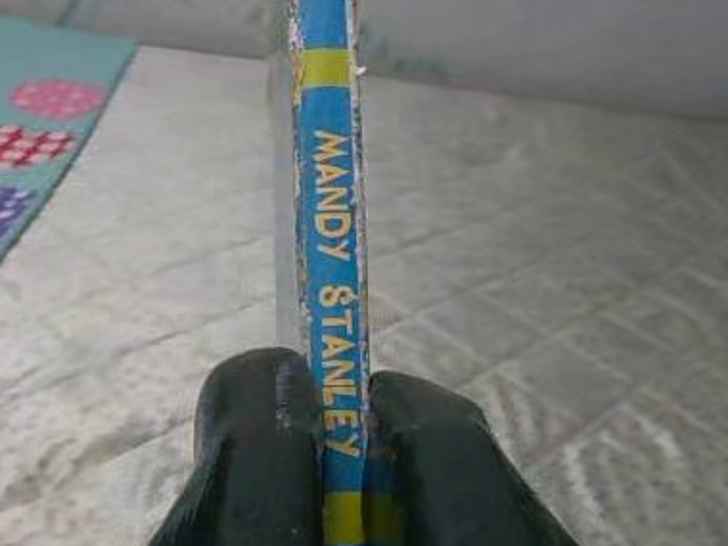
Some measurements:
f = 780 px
Give me the range from the camera to the spot at pixel <202, 349>. I need it in inches. Roughly is fine.
roughly 27 in
Of the spot at pixel <313, 45> and the spot at pixel <591, 382>, which sits deeper in the scene?
the spot at pixel <591, 382>
Check whether the distance from the camera to the spot at pixel <334, 138> is below 2 in. (Y/N)
N
Which is closest to the camera between the spot at pixel <207, 273> and the spot at pixel <688, 280>?
the spot at pixel <207, 273>
